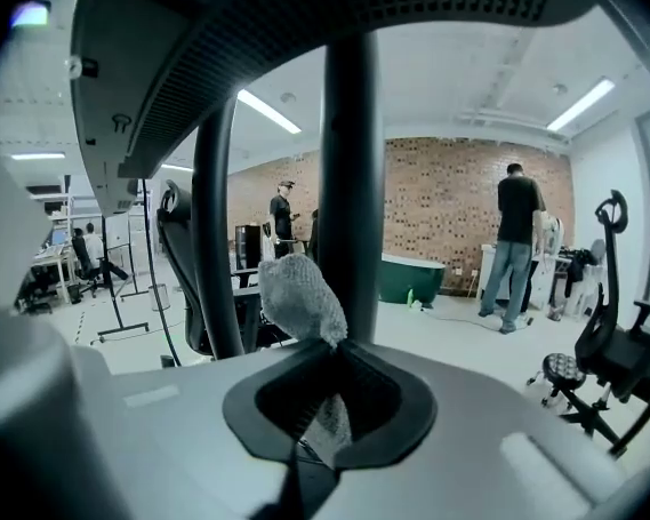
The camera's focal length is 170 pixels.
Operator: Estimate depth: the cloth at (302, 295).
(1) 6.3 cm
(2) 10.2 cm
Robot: (2) 10.2 cm
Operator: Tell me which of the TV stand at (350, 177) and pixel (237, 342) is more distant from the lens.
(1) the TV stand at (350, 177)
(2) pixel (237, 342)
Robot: (2) pixel (237, 342)
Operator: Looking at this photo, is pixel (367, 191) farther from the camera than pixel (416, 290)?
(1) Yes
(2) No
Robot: (2) No
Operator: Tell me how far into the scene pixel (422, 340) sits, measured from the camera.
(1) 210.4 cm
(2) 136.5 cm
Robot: (2) 136.5 cm
